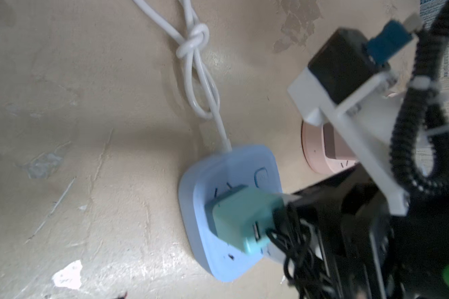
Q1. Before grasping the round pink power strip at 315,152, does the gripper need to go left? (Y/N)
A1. N

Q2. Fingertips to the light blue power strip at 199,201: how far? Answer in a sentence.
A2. The separation between the fingertips and the light blue power strip at 199,201 measures 3.5 inches.

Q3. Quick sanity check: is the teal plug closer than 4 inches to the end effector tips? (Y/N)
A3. Y

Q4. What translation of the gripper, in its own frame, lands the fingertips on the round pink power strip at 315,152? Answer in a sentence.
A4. Using the gripper's own axes, the move from the fingertips to the round pink power strip at 315,152 is 4.3 inches to the right, 1.8 inches down and 7.9 inches forward.

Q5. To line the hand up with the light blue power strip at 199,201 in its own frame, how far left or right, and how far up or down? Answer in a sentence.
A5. In the gripper's own frame, pointing the fingers straight at the light blue power strip at 199,201 calls for a shift of 1.0 inches to the left and 0.9 inches down.

